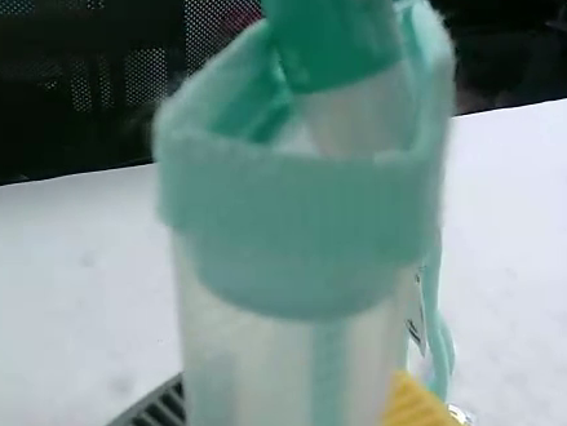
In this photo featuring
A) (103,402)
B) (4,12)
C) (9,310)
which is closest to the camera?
(103,402)

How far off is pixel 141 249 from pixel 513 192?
315 millimetres

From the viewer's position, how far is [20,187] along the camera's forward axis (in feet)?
1.48

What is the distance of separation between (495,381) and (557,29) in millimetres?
1525

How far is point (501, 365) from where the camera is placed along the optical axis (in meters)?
0.33

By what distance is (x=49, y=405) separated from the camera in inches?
11.18

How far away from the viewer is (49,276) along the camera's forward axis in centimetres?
36.7

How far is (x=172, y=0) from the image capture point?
0.54 metres

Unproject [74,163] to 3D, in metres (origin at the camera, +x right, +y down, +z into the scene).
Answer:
(-0.221, -0.052, 0.617)

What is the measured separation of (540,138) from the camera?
0.60 metres

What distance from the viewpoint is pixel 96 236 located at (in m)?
0.41

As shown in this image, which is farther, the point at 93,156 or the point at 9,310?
the point at 93,156

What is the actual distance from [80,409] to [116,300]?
0.08 metres

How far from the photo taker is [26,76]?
0.55m

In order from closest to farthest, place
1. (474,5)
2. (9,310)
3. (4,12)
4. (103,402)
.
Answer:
1. (103,402)
2. (9,310)
3. (4,12)
4. (474,5)

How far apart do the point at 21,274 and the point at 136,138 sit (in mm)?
284

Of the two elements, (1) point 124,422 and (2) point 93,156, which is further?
(2) point 93,156

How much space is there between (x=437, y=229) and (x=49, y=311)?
10.60 inches

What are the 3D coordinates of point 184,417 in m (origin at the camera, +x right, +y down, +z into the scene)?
(-0.018, 0.037, 0.103)

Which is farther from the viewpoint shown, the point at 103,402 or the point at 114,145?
the point at 114,145

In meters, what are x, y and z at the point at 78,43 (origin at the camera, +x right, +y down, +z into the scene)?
(-0.187, -0.154, 0.538)

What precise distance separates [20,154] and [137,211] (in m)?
0.23

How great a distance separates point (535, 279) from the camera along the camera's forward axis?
0.40 m
